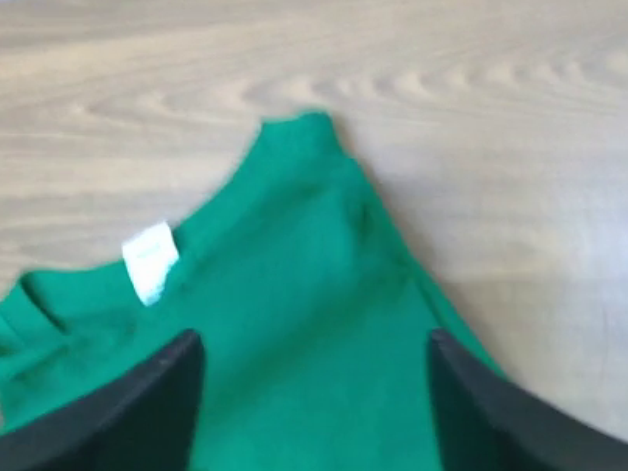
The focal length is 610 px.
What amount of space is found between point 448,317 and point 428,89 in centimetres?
10.1

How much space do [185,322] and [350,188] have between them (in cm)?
9.9

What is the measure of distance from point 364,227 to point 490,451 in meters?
0.185

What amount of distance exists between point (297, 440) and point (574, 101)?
0.184 meters

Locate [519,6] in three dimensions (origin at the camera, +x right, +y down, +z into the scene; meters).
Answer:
(0.088, -0.097, 0.260)

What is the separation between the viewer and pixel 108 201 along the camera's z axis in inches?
12.78

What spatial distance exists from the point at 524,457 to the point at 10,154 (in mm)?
344

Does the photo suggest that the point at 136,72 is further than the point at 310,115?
Yes

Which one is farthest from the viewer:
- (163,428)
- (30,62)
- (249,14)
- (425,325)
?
(30,62)

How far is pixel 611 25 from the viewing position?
248 millimetres

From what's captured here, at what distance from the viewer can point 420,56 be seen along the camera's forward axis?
273 millimetres

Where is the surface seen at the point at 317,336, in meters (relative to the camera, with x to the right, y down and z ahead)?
(0.002, 0.044, 0.262)

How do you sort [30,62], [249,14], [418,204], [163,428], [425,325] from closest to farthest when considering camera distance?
[163,428]
[425,325]
[418,204]
[249,14]
[30,62]

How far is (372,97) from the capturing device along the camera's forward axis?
280 millimetres

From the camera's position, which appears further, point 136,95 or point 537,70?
point 136,95

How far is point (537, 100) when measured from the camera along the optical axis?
257mm

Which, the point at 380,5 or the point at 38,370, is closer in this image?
the point at 380,5

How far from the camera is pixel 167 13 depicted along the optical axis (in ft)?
1.035

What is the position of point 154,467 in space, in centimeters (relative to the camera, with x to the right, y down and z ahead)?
(-2.8, 4.0, 10.5)

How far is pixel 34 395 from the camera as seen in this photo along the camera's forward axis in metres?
0.319

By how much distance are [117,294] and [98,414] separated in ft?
0.754

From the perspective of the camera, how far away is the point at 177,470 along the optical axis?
0.119m

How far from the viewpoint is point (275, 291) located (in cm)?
27.1
